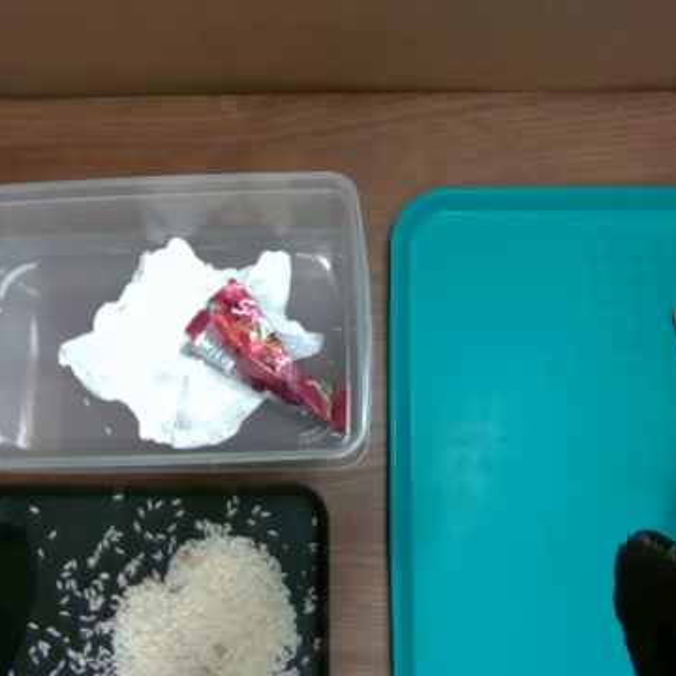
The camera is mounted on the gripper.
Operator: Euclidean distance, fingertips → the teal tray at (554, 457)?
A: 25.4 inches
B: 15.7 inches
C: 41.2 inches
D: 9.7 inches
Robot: B
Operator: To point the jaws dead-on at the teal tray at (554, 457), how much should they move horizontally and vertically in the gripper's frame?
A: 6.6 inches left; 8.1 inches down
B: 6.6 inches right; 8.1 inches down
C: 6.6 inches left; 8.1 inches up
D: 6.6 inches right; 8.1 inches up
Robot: B
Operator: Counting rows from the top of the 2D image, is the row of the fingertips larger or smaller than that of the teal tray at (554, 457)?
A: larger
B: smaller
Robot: A
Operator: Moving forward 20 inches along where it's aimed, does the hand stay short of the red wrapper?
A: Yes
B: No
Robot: B
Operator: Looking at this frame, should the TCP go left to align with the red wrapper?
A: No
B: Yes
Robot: B
